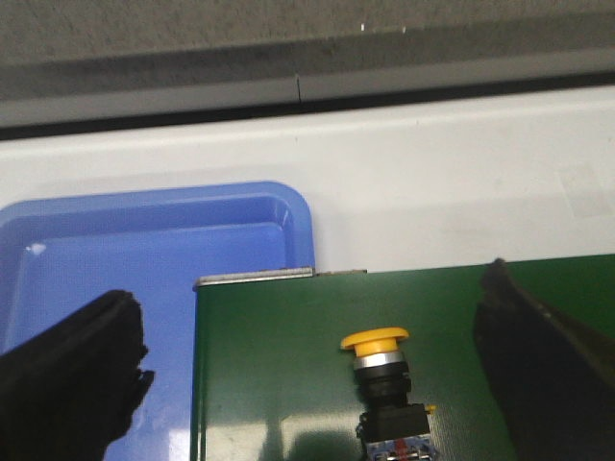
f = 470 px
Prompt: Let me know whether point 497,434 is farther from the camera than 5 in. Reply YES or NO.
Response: YES

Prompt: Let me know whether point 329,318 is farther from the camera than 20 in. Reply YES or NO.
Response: NO

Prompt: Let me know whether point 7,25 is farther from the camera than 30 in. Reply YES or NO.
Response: NO

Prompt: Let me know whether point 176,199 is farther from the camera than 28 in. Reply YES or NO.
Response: NO

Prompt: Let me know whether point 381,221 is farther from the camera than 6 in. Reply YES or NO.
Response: YES

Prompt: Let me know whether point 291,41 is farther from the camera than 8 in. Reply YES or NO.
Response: YES

